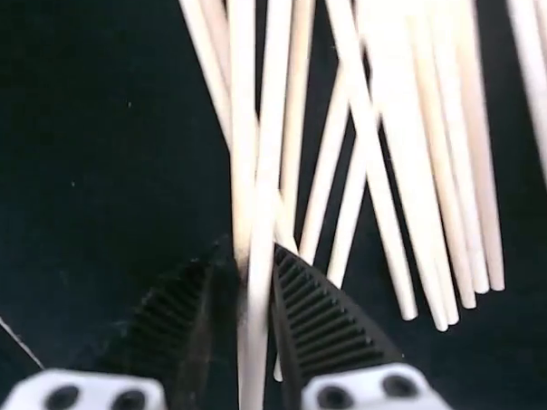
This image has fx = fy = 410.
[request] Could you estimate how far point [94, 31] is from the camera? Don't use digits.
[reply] Five inches.
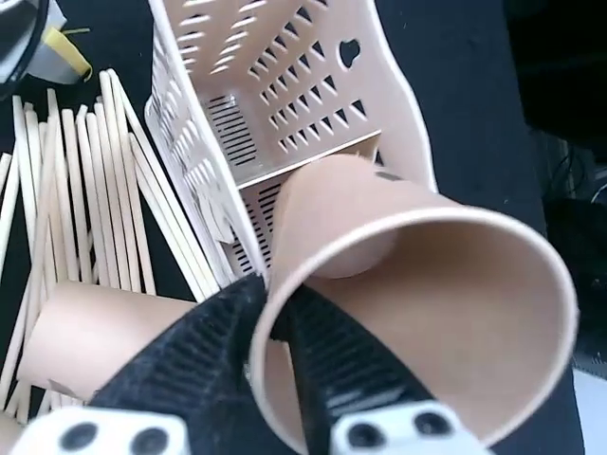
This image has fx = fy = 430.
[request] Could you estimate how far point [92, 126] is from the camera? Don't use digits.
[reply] Ten inches.
